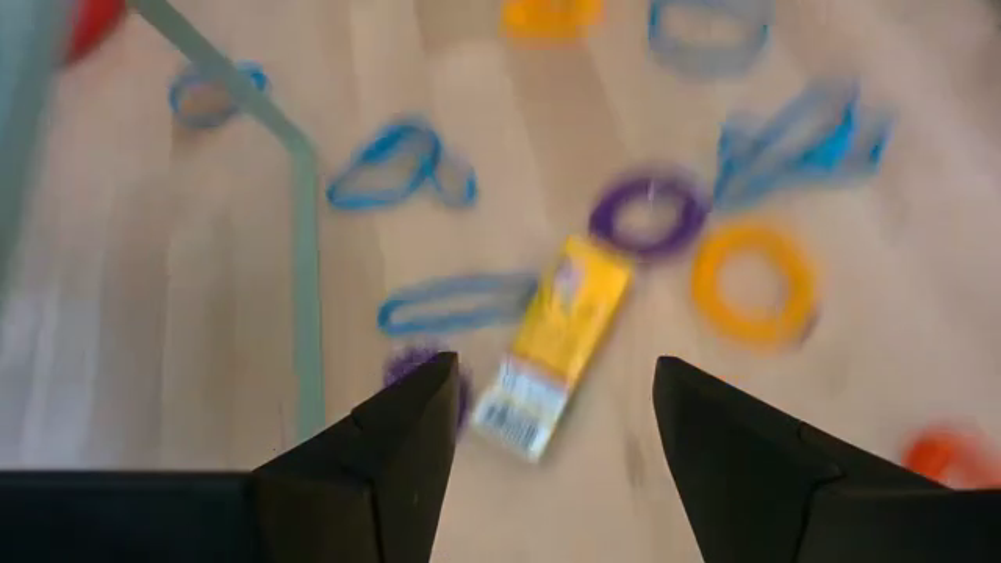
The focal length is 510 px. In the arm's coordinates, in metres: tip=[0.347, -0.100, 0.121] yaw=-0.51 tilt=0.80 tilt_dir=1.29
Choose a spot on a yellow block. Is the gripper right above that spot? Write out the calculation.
Yellow block: at (557, 338)
Going straight down, the gripper lands at: (595, 443)
Error right in the picture: about -0.013 m
Error up in the picture: about 0.044 m
Picture right, in the arm's axes = (cos(yaw), sin(yaw)) = (cos(-0.51), sin(-0.51)) = (0.873, -0.488)
Picture up, in the arm's axes = (-sin(yaw), cos(yaw)) = (0.488, 0.873)
Move = error right * picture right + error up * picture up = -0.013 * (0.873, -0.488) + 0.044 * (0.488, 0.873) = (0.010, 0.045) m
Target = tip + move = (0.347, -0.100) + (0.010, 0.045) = (0.357, -0.055) m
Distance to move = sqrt(0.010^2 + 0.045^2) = 0.046 m
Lined up (within 0.02 m)? 0.046 >= 0.02, so no
